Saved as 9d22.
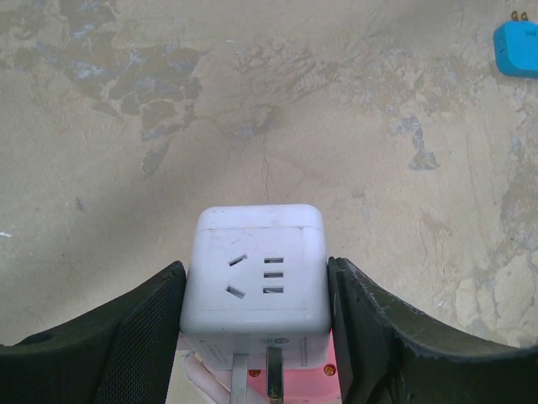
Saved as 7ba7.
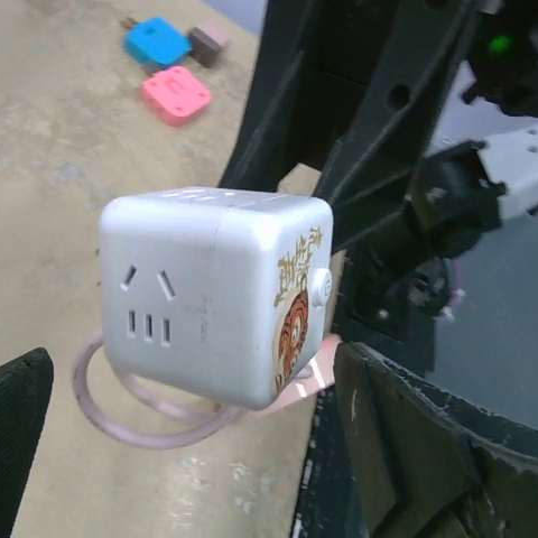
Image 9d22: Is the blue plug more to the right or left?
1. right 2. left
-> 1
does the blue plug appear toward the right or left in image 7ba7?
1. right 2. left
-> 2
